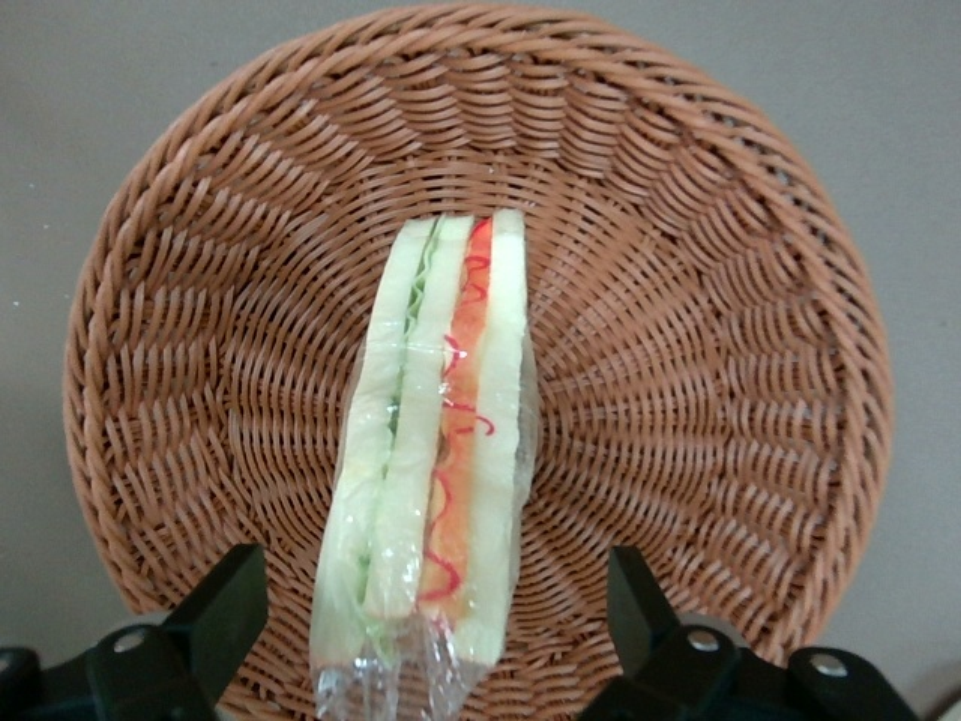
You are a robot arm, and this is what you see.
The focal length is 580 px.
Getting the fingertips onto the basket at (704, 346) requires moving 102 millimetres right, 49 millimetres up and 80 millimetres forward.
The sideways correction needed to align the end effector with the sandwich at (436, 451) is 1 millimetre left.
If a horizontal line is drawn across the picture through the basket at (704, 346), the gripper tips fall below it.
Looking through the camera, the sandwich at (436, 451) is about 159 millimetres away.
